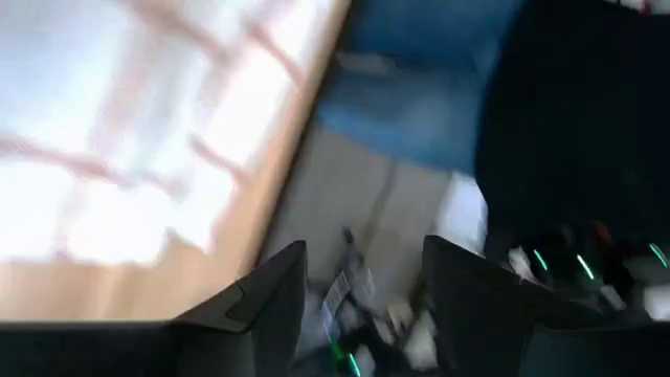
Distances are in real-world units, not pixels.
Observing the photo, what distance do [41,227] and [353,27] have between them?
0.204 metres

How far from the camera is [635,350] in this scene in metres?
0.039

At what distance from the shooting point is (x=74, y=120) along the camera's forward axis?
130 mm

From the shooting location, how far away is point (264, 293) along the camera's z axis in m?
0.065

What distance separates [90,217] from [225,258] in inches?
3.51

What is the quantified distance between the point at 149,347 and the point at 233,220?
0.188 meters

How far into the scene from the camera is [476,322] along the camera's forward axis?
2.85 inches

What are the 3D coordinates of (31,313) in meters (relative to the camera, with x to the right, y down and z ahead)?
(-0.132, 0.053, 0.145)

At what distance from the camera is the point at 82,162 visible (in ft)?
0.449

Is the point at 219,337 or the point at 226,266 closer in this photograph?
the point at 219,337

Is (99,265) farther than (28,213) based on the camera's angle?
Yes

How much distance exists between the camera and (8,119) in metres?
0.115

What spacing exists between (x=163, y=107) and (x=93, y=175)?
0.136ft

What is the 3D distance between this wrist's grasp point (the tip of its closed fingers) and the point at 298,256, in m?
0.030

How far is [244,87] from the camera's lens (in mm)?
183

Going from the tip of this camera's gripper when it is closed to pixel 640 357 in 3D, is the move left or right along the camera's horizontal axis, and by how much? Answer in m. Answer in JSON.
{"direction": "right", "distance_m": 0.025}

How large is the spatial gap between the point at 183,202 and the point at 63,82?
0.253ft

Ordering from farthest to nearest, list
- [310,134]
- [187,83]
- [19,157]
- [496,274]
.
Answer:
1. [310,134]
2. [187,83]
3. [19,157]
4. [496,274]

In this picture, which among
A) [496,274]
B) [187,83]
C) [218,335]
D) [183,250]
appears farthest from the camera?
[183,250]

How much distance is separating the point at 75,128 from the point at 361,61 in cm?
18.6

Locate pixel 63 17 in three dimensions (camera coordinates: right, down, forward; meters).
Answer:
(-0.095, -0.060, 0.116)

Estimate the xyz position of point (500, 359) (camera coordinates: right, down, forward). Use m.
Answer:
(0.031, 0.032, 0.065)

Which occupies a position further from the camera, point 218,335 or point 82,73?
point 82,73

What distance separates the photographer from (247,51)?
0.176 meters

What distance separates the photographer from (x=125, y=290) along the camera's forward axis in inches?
6.89

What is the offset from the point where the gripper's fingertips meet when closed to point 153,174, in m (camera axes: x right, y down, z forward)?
(-0.099, -0.027, 0.053)

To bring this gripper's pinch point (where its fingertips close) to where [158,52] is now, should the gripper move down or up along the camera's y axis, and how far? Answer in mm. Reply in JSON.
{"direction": "up", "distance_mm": 78}
